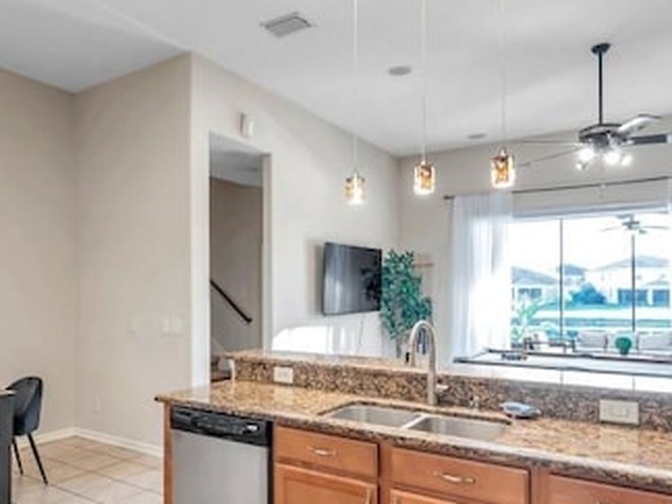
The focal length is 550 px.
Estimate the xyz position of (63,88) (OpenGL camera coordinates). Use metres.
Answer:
(-2.58, 1.53, -5.12)

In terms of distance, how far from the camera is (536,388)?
238 centimetres

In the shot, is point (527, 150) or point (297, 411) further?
point (527, 150)

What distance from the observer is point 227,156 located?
563 centimetres

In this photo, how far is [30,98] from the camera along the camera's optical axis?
486cm

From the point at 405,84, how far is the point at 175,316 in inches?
116

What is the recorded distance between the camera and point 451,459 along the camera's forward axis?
1928 millimetres

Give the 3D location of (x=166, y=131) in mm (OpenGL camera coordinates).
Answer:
(-1420, 982, -4567)

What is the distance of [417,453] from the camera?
1994 mm

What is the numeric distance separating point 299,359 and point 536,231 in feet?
16.4

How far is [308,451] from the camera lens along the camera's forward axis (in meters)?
2.23

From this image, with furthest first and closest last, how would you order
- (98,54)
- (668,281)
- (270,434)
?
(668,281) > (98,54) > (270,434)

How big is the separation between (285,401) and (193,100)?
9.27ft

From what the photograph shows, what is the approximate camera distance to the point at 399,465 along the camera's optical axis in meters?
2.03

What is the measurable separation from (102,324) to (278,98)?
2.74m

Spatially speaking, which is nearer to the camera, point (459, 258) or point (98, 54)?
point (98, 54)

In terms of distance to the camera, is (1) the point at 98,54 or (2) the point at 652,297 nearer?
(1) the point at 98,54

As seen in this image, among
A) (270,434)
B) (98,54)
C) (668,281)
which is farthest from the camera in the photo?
(668,281)

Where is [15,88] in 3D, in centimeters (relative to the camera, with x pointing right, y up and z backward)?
(-283, 143, -475)

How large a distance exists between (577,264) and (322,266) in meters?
3.22

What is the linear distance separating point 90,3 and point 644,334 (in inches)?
250

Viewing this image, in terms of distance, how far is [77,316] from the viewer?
5078 mm

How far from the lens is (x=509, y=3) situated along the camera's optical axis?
387 centimetres
